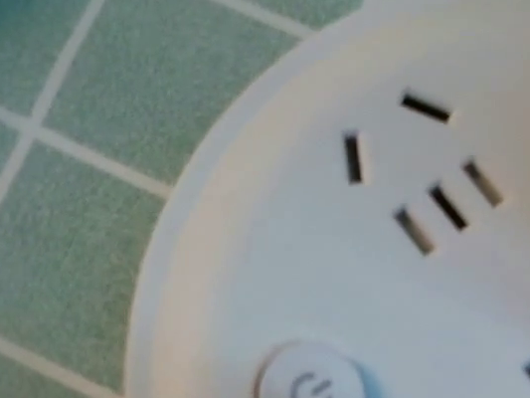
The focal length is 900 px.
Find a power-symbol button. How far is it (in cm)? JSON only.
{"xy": [310, 388], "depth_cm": 12.4}
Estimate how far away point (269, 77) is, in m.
0.141
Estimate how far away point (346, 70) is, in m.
0.137
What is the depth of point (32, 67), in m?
0.169
